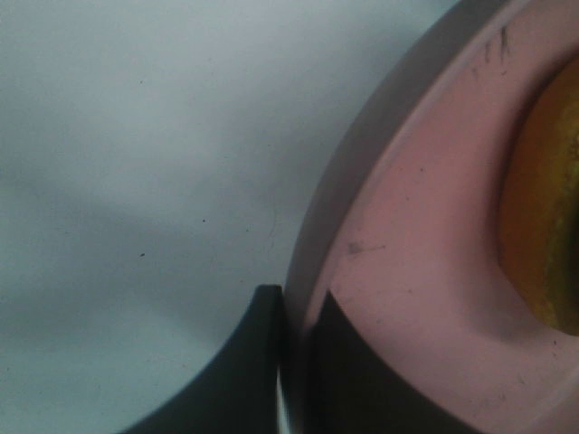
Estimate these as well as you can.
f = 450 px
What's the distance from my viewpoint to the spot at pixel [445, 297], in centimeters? 13.2
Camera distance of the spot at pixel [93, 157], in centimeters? 19.2
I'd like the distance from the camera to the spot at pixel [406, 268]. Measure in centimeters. 12.2
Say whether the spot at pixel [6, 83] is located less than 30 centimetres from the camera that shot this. Yep.
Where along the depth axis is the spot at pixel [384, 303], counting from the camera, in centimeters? 12.3
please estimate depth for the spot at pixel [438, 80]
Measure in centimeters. 7.8
